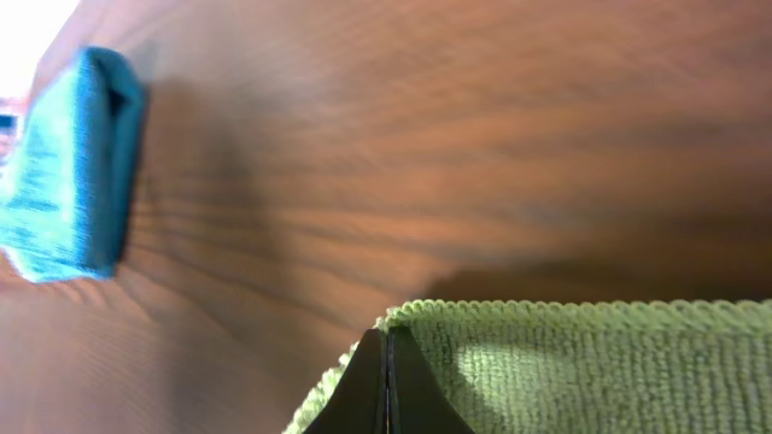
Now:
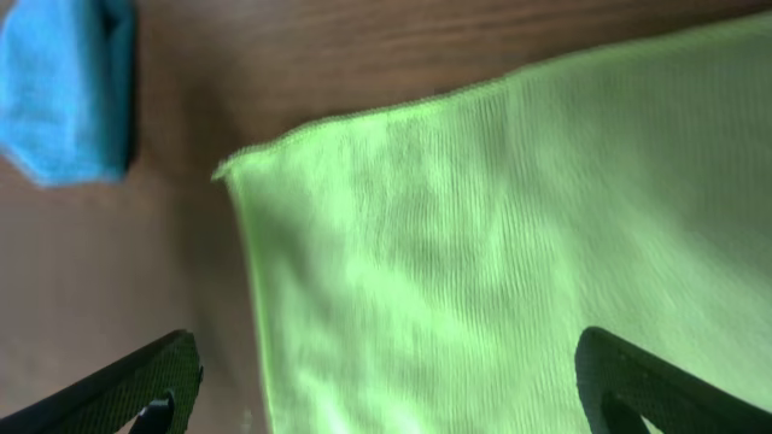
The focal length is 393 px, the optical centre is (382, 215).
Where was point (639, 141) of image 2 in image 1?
out of view
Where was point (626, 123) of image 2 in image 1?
out of view
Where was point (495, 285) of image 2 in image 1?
out of view
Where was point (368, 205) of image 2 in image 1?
hidden
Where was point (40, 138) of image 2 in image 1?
[33, 231]
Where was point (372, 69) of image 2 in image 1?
[388, 129]
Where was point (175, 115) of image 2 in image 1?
[165, 203]
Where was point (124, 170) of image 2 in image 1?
[112, 269]
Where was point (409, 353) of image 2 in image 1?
out of view
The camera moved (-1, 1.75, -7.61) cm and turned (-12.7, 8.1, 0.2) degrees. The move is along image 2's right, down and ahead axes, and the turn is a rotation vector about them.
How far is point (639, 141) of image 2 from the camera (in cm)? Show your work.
Match in image 1: out of view, so can't triangulate
Depth by eye ~ 13.4 cm
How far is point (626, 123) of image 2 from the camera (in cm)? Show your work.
Match in image 1: out of view, so can't triangulate
Depth by eye ~ 13.6 cm
